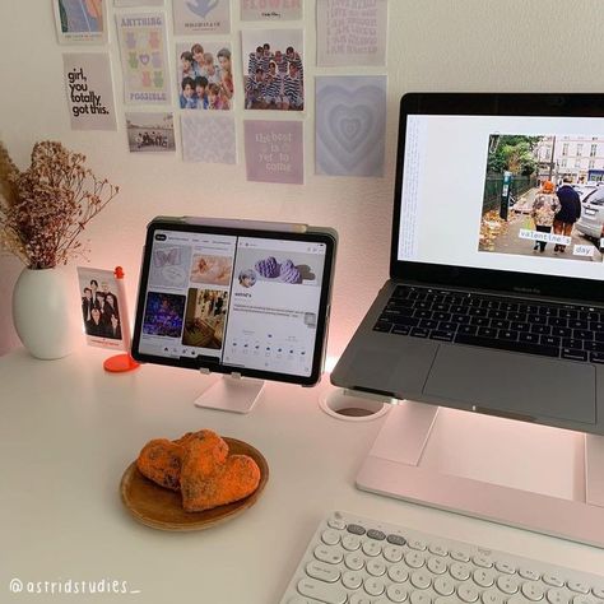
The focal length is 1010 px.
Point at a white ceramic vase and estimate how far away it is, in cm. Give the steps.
Location: (46, 311)
Edges: (43, 269), (50, 358)
Apparent size = sqrt((50 - 43)^2 + (358 - 269)^2) = 89 px
Actual size ≈ 12.5 cm
Depth = focal length * actual size / apparent size = 1010 * 12.5 / 89 = 141.9 cm
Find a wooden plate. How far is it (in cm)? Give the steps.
Location: (171, 503)
Edges: (126, 507), (268, 478)
Apparent size = sqrt((268 - 126)^2 + (507 - 478)^2) = 145 px
Actual size ≈ 15.3 cm
Depth = focal length * actual size / apparent size = 1010 * 15.3 / 145 = 106.6 cm
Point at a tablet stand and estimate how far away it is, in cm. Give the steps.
Location: (231, 394)
Edges: (194, 403), (263, 386)
Apparent size = sqrt((263 - 194)^2 + (403 - 386)^2) = 71 px
Actual size ≈ 9.1 cm
Depth = focal length * actual size / apparent size = 1010 * 9.1 / 71 = 129.5 cm
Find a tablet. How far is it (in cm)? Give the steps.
Location: (236, 298)
Edges: (139, 291), (328, 303)
Apparent size = sqrt((328 - 139)^2 + (303 - 291)^2) = 189 px
Actual size ≈ 24.1 cm
Depth = focal length * actual size / apparent size = 1010 * 24.1 / 189 = 128.8 cm
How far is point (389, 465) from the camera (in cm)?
113.1
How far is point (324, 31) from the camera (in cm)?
127.6
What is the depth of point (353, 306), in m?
1.393
